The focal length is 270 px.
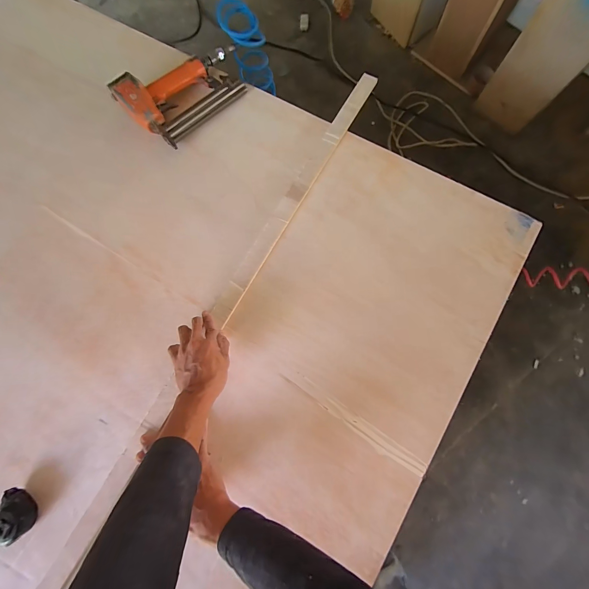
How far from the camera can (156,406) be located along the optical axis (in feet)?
1.593

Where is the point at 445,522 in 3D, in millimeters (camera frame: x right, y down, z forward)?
(484, 732, 858)

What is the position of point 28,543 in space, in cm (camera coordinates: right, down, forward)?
(-46.1, 43.1, 46.4)

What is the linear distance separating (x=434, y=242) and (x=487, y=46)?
1.131 meters

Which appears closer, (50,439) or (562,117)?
(50,439)

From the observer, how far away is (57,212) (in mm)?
553

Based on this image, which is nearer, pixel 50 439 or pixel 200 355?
pixel 200 355

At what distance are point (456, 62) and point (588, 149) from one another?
1.946 ft

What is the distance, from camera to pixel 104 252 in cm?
54.3

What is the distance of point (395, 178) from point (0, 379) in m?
0.887

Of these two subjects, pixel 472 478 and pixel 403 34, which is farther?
pixel 403 34

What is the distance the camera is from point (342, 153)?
55.8cm

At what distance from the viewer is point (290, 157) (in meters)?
0.562

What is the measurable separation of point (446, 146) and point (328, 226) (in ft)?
2.835

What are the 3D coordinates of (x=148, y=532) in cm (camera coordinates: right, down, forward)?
(-13.9, 22.8, 25.6)

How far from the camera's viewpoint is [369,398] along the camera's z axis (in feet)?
1.574

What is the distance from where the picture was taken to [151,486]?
293 mm

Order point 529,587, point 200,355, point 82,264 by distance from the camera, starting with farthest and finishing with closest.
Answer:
point 529,587, point 82,264, point 200,355

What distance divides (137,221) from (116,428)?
398mm

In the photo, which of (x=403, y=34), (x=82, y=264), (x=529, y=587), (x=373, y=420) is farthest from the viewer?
(x=403, y=34)

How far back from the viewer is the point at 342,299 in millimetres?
509

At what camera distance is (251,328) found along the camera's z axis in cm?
50.5

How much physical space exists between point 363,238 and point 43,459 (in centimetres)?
72.7
